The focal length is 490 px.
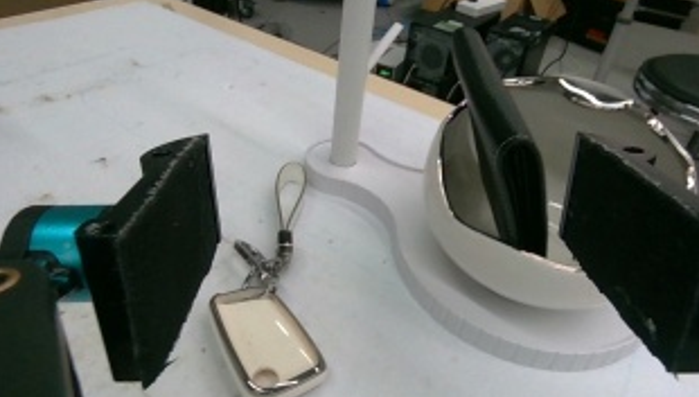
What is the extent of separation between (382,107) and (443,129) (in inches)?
8.36

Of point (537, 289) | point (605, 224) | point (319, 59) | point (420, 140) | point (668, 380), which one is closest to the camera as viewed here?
point (605, 224)

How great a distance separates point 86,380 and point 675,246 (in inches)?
9.69

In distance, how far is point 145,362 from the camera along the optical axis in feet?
0.254

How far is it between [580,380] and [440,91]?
1.478 metres

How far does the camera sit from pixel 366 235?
327mm

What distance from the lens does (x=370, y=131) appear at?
437 millimetres

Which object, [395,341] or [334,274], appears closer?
[395,341]

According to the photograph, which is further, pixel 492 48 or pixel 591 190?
pixel 492 48

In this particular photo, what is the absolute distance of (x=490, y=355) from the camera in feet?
0.863

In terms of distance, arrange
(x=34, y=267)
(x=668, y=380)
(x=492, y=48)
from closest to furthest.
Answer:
(x=34, y=267)
(x=668, y=380)
(x=492, y=48)

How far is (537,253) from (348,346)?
107mm

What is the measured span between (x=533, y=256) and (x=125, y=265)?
0.638 feet

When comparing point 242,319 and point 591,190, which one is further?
point 242,319

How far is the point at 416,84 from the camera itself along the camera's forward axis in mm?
1684

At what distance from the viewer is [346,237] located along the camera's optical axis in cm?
32.4

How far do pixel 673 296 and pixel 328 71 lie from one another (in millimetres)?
484

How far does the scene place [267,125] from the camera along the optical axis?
1.411ft

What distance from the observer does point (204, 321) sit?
26.3cm

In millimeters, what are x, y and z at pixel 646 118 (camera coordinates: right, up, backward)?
(158, 43, -258)

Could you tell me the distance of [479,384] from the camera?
249 mm

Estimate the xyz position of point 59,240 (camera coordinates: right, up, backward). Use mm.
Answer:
(-47, -7, -79)

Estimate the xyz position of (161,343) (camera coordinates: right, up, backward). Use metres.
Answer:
(-0.032, -0.024, -0.083)
